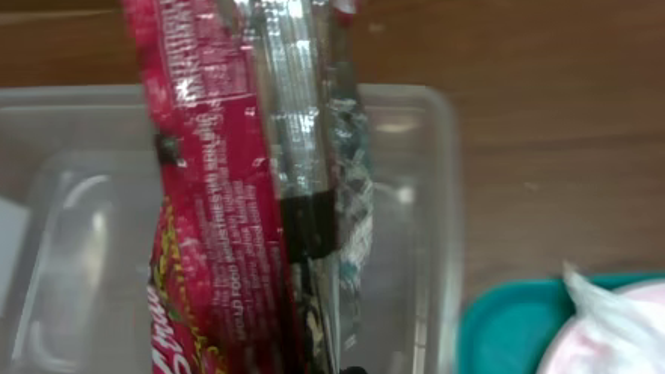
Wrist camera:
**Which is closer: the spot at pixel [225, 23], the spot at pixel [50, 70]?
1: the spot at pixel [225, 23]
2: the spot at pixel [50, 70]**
1

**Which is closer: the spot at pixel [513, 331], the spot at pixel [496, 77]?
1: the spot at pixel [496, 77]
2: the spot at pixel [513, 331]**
2

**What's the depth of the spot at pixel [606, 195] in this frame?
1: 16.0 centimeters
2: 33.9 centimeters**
2

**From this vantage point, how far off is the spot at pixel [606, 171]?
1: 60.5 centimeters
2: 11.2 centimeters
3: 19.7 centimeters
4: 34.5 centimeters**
4

